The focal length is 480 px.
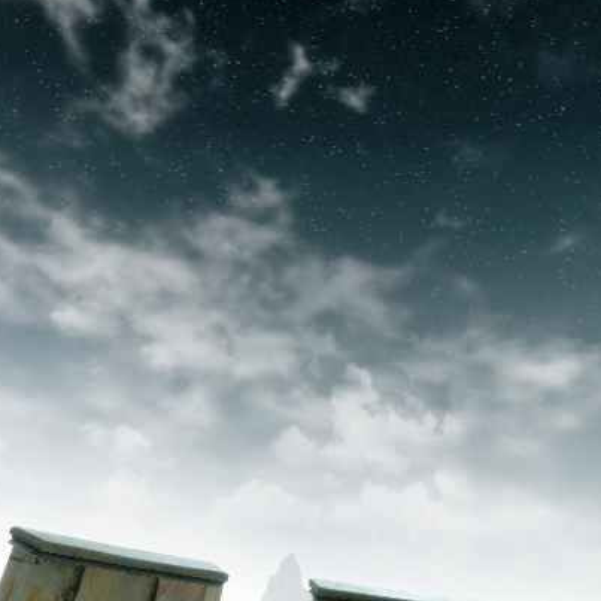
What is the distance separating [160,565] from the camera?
19.5 ft

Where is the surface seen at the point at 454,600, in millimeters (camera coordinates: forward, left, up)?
(6993, -1980, -3903)

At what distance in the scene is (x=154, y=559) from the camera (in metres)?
6.00

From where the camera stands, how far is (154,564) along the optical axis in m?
5.91

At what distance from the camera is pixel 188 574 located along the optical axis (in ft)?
20.1

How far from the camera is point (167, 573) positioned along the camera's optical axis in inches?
237

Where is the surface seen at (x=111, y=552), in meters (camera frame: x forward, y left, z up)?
(5.67, 2.18, -2.80)

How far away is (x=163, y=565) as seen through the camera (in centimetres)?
596

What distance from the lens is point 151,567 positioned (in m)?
5.89

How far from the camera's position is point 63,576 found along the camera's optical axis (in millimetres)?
5207

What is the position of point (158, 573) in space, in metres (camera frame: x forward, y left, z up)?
(5.97, 1.71, -3.16)

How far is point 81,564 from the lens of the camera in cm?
537
